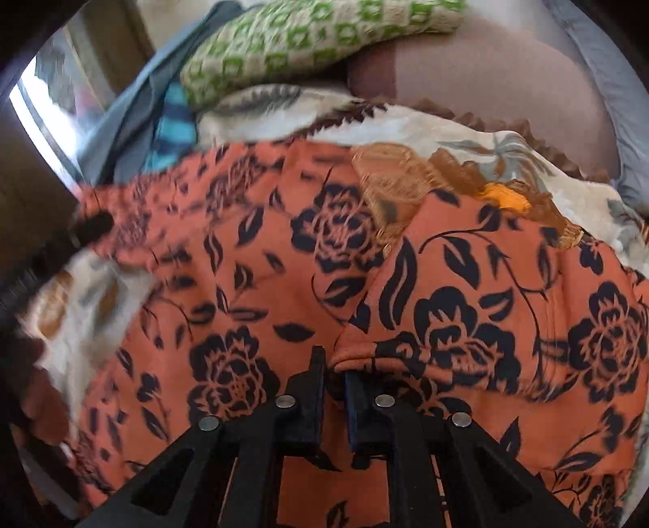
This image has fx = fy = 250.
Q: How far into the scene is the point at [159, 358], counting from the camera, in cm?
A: approx. 13.9 cm
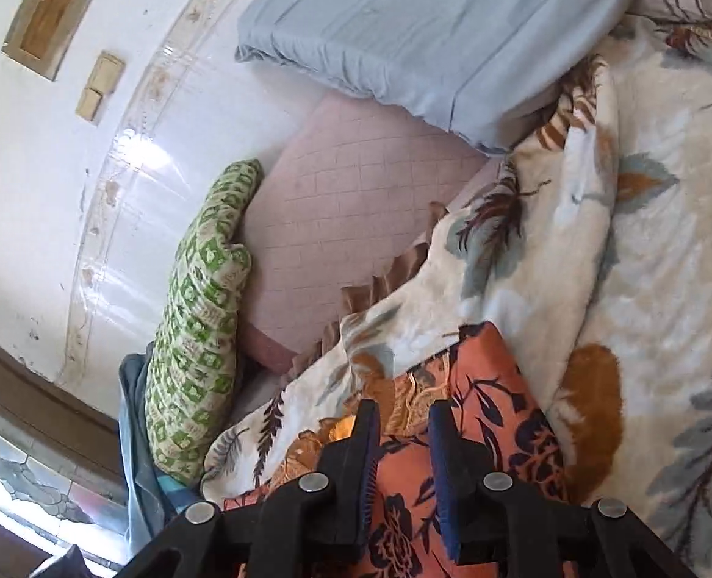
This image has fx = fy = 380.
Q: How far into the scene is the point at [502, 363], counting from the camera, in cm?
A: approx. 19.9 cm
